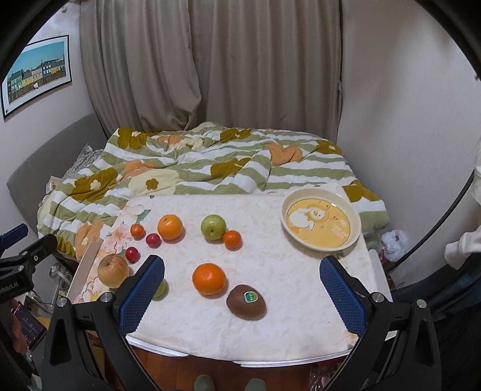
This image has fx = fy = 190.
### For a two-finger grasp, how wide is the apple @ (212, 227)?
0.053 metres

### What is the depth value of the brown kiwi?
0.256 metres

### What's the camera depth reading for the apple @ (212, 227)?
0.371 metres

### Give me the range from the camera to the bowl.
0.418 metres

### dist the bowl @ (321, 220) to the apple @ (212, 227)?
0.256 metres

